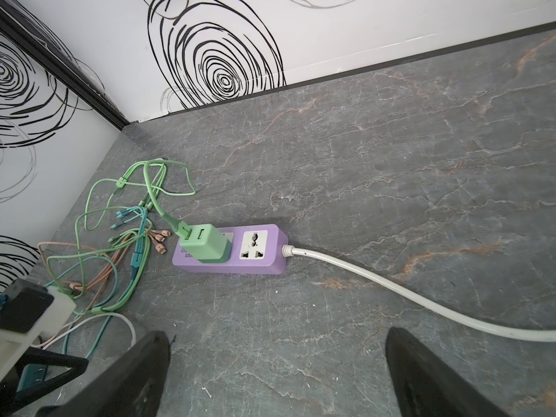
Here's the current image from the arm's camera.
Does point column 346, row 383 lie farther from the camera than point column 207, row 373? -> no
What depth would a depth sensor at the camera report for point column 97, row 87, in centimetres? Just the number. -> 67.9
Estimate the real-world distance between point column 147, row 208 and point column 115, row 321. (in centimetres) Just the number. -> 18.5
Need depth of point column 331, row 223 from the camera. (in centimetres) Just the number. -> 28.4
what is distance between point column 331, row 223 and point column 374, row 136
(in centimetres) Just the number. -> 13.2
